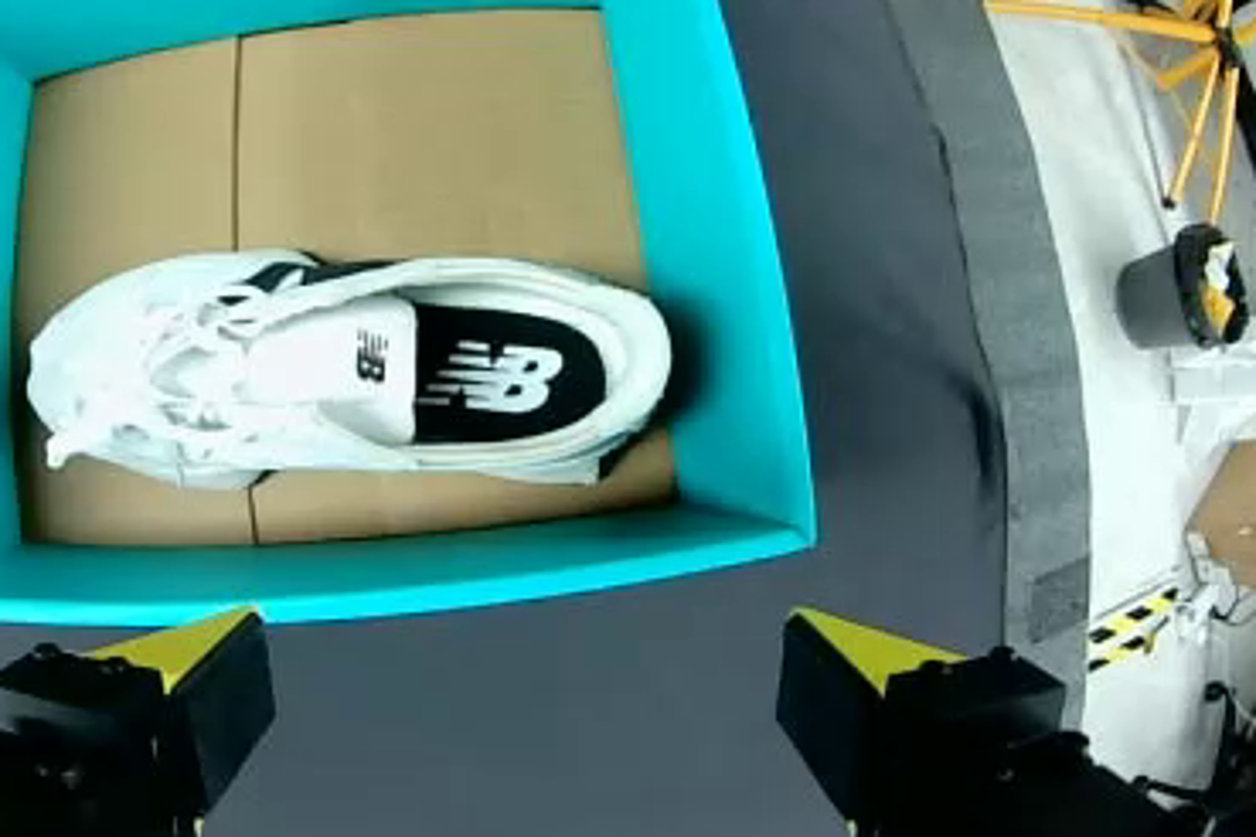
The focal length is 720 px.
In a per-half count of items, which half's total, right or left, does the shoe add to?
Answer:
left
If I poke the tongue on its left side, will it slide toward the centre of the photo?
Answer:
yes
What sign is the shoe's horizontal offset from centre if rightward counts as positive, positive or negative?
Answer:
negative
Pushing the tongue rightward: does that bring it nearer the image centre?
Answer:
yes
